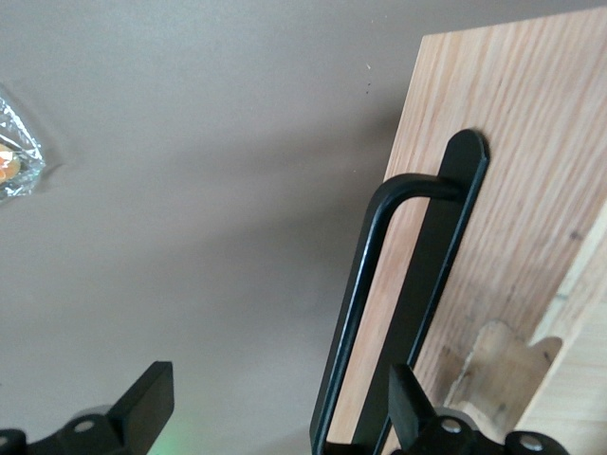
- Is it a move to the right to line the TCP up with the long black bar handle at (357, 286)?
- yep
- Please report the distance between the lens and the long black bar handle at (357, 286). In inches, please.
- 6.2 inches
